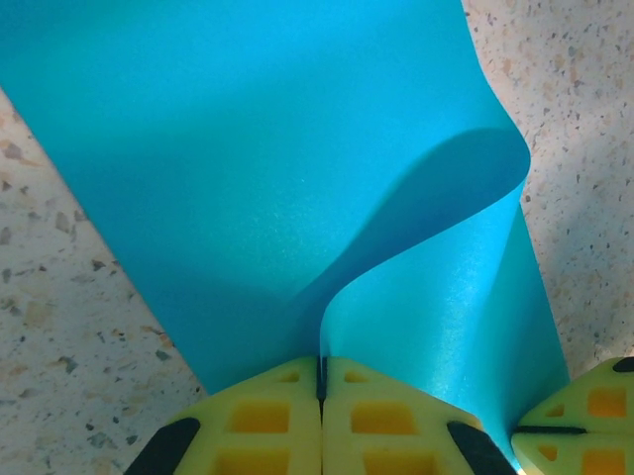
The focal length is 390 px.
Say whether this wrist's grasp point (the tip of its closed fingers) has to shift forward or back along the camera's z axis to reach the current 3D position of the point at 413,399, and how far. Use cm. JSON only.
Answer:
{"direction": "back", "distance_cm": 2.3}

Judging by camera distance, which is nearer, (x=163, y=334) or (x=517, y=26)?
(x=163, y=334)

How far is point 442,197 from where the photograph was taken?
0.100m

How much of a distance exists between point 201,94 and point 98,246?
0.117 feet

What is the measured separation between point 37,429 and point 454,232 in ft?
0.336

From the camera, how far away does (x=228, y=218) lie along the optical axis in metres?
0.081

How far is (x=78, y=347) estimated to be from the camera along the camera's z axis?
7.5 cm

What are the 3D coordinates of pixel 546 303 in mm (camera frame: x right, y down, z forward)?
(73, 21, 122)

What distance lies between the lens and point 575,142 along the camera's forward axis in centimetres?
11.8

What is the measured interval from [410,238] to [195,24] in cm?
6.7

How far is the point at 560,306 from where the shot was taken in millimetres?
126

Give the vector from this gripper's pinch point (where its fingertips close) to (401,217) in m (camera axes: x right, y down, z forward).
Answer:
(0.020, -0.039, 0.004)

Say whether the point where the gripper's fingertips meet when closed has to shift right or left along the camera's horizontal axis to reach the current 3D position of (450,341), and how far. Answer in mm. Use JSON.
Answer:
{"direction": "right", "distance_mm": 35}

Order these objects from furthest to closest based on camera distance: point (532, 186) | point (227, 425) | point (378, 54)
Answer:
point (532, 186) → point (378, 54) → point (227, 425)

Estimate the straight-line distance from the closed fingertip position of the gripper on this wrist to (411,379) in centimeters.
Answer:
2.6

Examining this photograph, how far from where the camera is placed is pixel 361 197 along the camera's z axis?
92 millimetres

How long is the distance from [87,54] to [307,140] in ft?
0.144

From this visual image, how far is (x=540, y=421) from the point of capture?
12.0 cm

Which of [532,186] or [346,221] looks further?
[532,186]

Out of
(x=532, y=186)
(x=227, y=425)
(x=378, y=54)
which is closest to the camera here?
(x=227, y=425)

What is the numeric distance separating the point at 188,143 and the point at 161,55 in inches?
0.65

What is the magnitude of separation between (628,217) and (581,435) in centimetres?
7.6

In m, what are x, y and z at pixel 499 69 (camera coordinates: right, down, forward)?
(0.049, -0.045, 0.103)

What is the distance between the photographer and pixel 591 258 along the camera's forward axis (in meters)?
0.129

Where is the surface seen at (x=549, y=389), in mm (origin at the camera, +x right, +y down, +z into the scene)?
(79, 52, 129)

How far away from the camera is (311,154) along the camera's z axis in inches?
3.40

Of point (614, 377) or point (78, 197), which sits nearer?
point (78, 197)
